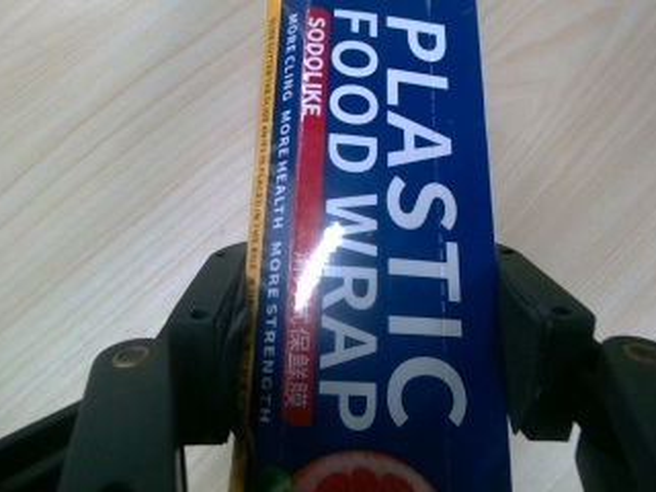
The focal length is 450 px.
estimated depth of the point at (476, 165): 9.5 centimetres
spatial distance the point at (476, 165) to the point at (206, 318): 6.3 centimetres
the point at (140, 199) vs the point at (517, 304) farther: The point at (140, 199)
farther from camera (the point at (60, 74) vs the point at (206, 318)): The point at (60, 74)
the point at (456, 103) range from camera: 9.9 centimetres
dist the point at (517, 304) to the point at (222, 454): 15.5 centimetres
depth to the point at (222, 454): 18.7 centimetres
